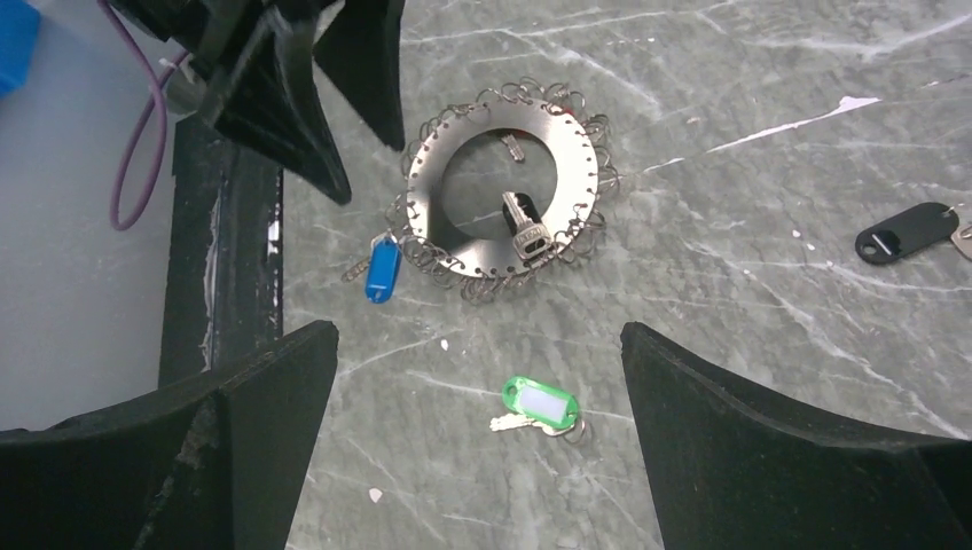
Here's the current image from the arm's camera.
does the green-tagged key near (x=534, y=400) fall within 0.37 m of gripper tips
Yep
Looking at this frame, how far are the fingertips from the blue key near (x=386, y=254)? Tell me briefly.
The straight-line distance between the gripper tips and the blue key near (x=386, y=254) is 0.235 m.
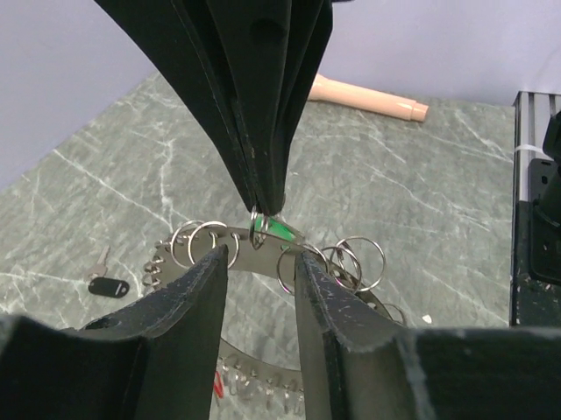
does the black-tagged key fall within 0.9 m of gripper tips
Yep
